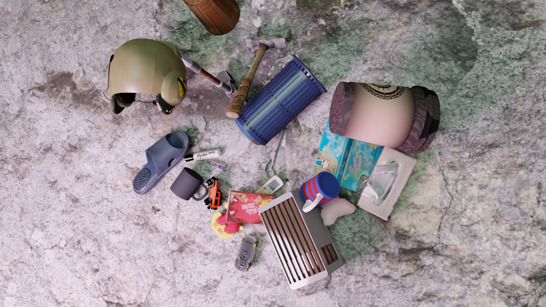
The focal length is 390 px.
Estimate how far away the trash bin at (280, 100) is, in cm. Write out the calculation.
Edge pixels: (243, 133), (310, 71)
Actual size across the line of sight ≈ 26.1 cm
Size in pixels = √((310 − 243)² + (133 − 71)²) = 91 px
Depth = focal length × actual size / size in pixels = 390 × 26.1 / 91 = 111.9 cm
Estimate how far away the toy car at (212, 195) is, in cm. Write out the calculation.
Edge pixels: (215, 177), (211, 209)
Actual size across the line of sight ≈ 9.9 cm
Size in pixels = √((215 − 211)² + (209 − 177)²) = 32 px
Depth = focal length × actual size / size in pixels = 390 × 9.9 / 32 = 120.7 cm
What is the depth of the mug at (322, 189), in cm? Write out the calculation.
Edge pixels: (302, 207), (339, 186)
Actual size across the line of sight ≈ 11.1 cm
Size in pixels = √((339 − 302)² + (207 − 186)²) = 43 px
Depth = focal length × actual size / size in pixels = 390 × 11.1 / 43 = 100.7 cm
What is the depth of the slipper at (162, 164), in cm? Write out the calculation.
Edge pixels: (132, 186), (186, 134)
Actual size across the line of sight ≈ 24.1 cm
Size in pixels = √((186 − 132)² + (186 − 134)²) = 75 px
Depth = focal length × actual size / size in pixels = 390 × 24.1 / 75 = 125.3 cm
